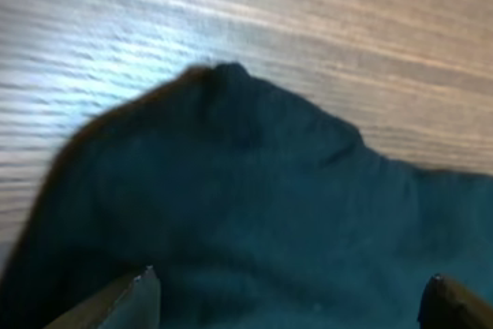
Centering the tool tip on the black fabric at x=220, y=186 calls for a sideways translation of 2.6 cm left.
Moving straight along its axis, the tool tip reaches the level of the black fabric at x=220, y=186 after 6.7 cm.
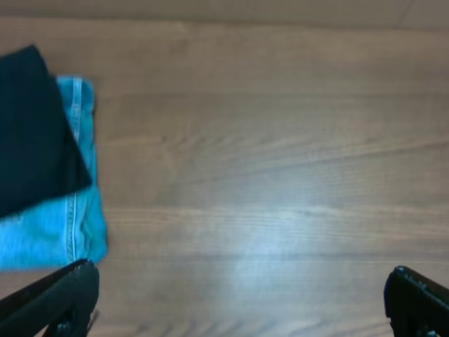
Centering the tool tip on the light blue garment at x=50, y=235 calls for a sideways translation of 26.1 cm left.
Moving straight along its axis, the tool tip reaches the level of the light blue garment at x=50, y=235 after 25.5 cm.
